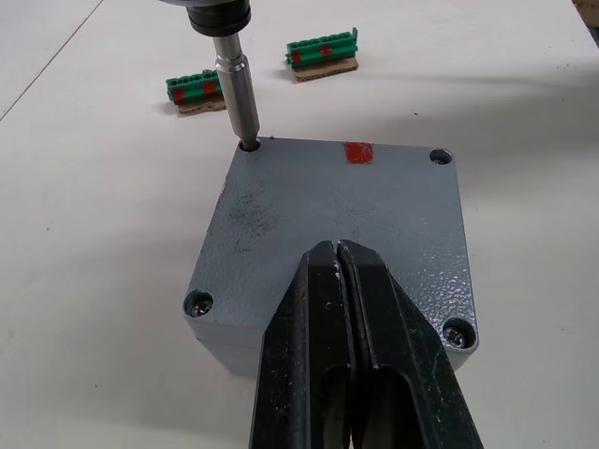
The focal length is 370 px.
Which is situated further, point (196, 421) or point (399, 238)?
point (196, 421)

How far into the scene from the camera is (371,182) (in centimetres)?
12.2

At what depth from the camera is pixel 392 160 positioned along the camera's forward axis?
0.13 m

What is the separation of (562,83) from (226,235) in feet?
0.81

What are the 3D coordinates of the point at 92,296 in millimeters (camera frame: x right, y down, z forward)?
(-93, 32, 162)

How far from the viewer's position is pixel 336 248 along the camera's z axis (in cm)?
10.7

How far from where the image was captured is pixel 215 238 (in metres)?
0.11

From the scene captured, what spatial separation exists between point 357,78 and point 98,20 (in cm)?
23.2

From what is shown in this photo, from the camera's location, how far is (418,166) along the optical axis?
12.6cm

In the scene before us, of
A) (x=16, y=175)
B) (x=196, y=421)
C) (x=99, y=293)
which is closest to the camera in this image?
(x=196, y=421)

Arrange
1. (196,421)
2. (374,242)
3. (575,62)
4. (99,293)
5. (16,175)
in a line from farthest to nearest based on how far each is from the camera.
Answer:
(575,62), (16,175), (99,293), (196,421), (374,242)

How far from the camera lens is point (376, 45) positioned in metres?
0.27

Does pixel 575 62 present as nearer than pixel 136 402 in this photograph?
No

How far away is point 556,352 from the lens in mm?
140

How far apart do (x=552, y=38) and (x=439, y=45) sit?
0.08 metres

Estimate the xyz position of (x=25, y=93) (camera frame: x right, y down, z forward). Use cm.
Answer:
(-19.4, -9.2, 25.5)

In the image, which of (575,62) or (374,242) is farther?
(575,62)

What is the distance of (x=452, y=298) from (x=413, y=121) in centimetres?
14.9

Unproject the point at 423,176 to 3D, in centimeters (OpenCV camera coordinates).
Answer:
(4.1, -1.6, 12.4)

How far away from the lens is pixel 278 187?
122 millimetres

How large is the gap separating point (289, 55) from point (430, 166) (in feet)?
0.52

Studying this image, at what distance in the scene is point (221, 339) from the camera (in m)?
0.10

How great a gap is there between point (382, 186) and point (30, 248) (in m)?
0.17
